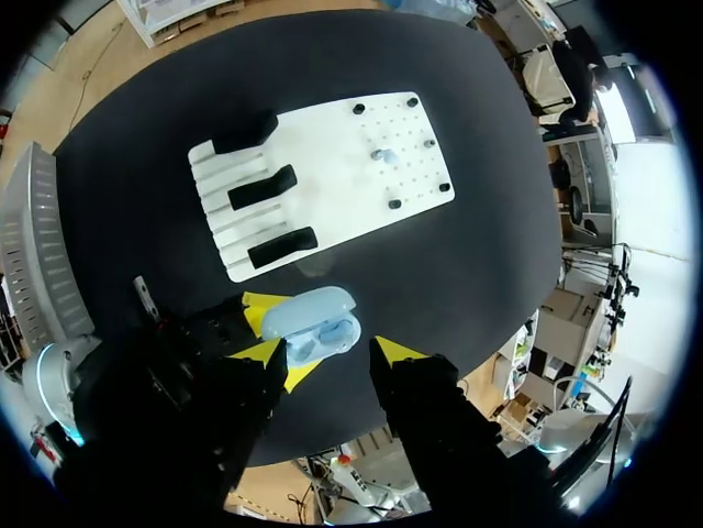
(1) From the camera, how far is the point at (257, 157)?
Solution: 21.7 cm.
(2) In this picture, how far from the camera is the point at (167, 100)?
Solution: 18.0 cm.
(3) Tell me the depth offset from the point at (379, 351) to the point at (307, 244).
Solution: 11.8 cm.
